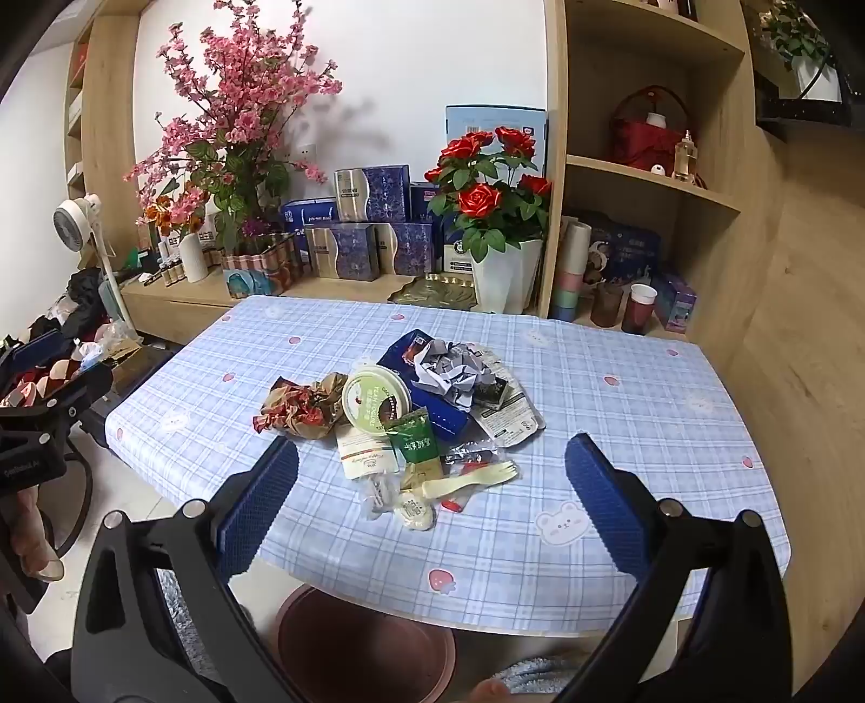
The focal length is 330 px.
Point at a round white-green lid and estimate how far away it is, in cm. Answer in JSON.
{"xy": [376, 400], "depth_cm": 37.7}
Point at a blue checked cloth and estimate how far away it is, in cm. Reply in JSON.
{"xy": [622, 433], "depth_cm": 42.4}
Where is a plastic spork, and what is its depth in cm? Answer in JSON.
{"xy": [465, 482], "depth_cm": 35.7}
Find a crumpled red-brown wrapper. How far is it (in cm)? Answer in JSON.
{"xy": [303, 406], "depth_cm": 39.7}
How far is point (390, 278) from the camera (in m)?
0.964
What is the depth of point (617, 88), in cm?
59.8
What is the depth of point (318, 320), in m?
0.707
